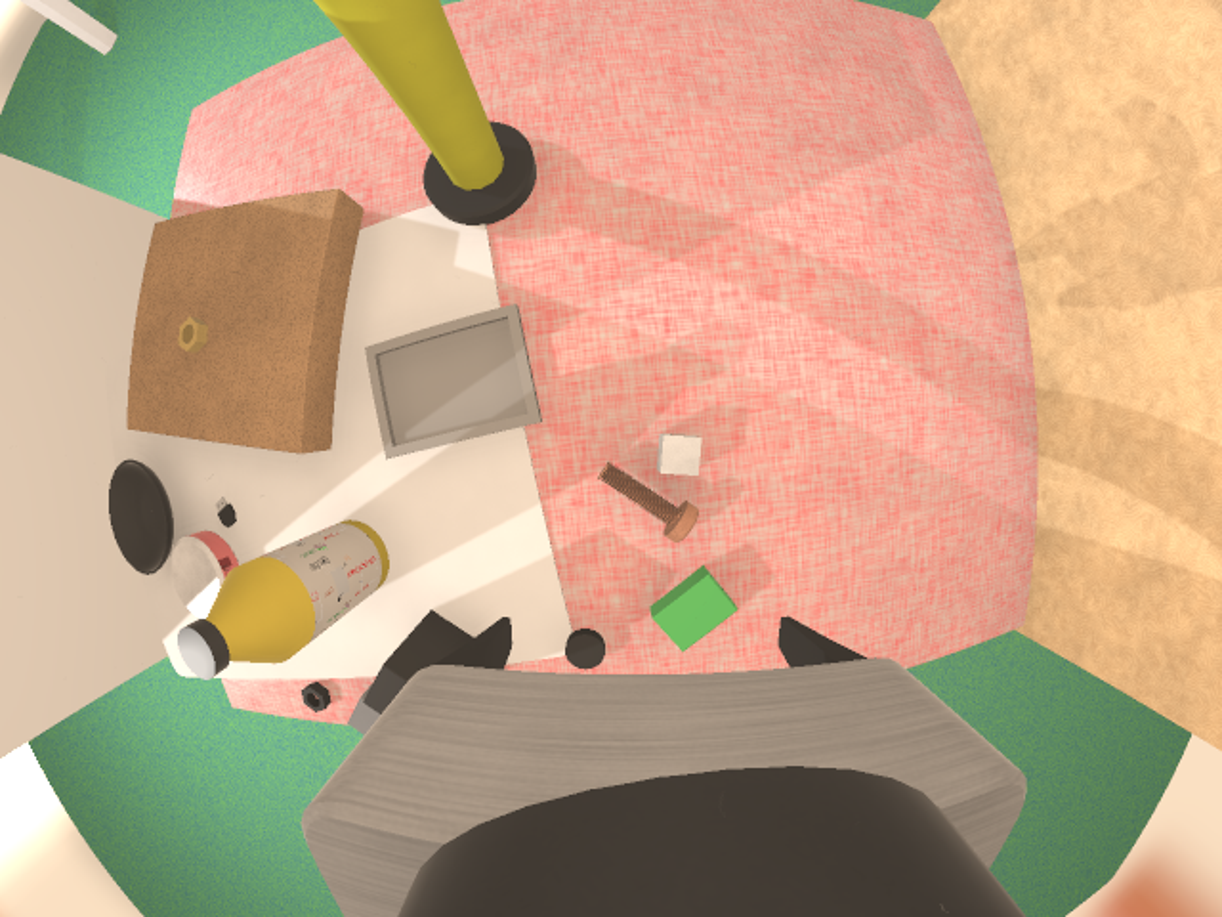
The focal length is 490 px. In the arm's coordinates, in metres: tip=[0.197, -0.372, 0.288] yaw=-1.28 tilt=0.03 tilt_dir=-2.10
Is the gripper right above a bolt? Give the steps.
Bolt: pixel (669, 514)
Where the gripper would land: (622, 499)
Error right in the picture ≈ 0.033 m
Error up in the picture ≈ -0.008 m
Picture right, in the arm's axes = (cos(yaw), sin(yaw)) = (cos(-1.28), sin(-1.28)) = (0.287, -0.958)
Picture up, in the arm's axes = (-sin(yaw), cos(yaw)) = (0.958, 0.287)
Move = error right × picture right + error up × picture up = 0.033 × (0.287, -0.958) + (-0.008) × (0.958, 0.287) = (0.002, -0.034) m
New position = tip + move = (0.197, -0.372) + (0.002, -0.034) = (0.199, -0.406) m
Distance to move = √(0.002² + (-0.034)²) = 0.034 m
Lined up (within 0.02 m)? 0.034 ≥ 0.02, so no
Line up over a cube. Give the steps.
Cube: pixel (678, 453)
Where the gripper would land: (622, 499)
Error right in the picture ≈ 0.038 m
Error up in the picture ≈ 0.037 m
Picture right, in the arm's axes = (cos(yaw), sin(yaw)) = (cos(-1.28), sin(-1.28)) = (0.287, -0.958)
Picture up, in the arm's axes = (-sin(yaw), cos(yaw)) = (0.958, 0.287)
Move = error right × picture right + error up × picture up = 0.038 × (0.287, -0.958) + 0.037 × (0.958, 0.287) = (0.046, -0.026) m
New position = tip + move = (0.197, -0.372) + (0.046, -0.026) = (0.243, -0.398) m
Distance to move = √(0.046² + (-0.026)²) = 0.053 m
Already lined up (within 0.02 m)? 0.053 ≥ 0.02, so no
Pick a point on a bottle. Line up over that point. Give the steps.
Bottle: pixel (285, 598)
Where the gripper would land: (622, 499)
Error right in the picture ≈ -0.196 m
Error up in the picture ≈ -0.040 m
Picture right, in the arm's axes = (cos(yaw), sin(yaw)) = (cos(-1.28), sin(-1.28)) = (0.287, -0.958)
Picture up, in the arm's axes = (-sin(yaw), cos(yaw)) = (0.958, 0.287)
Move = error right × picture right + error up × picture up = -0.196 × (0.287, -0.958) + (-0.040) × (0.958, 0.287) = (-0.095, 0.176) m
New position = tip + move = (0.197, -0.372) + (-0.095, 0.176) = (0.102, -0.196) m
Distance to move = √((-0.095)² + 0.176²) = 0.200 m
Already lined up (within 0.02 m)? 0.200 ≥ 0.02, so no
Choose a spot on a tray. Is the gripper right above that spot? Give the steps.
Tray: pixel (453, 383)
Where the gripper would land: (622, 499)
Error right in the picture ≈ -0.129 m
Error up in the picture ≈ 0.087 m
Picture right, in the arm's axes = (cos(yaw), sin(yaw)) = (cos(-1.28), sin(-1.28)) = (0.287, -0.958)
Picture up, in the arm's axes = (-sin(yaw), cos(yaw)) = (0.958, 0.287)
Move = error right × picture right + error up × picture up = -0.129 × (0.287, -0.958) + 0.087 × (0.958, 0.287) = (0.046, 0.149) m
New position = tip + move = (0.197, -0.372) + (0.046, 0.149) = (0.243, -0.223) m
Distance to move = √(0.046² + 0.149²) = 0.156 m
Lined up (within 0.02 m)? 0.156 ≥ 0.02, so no
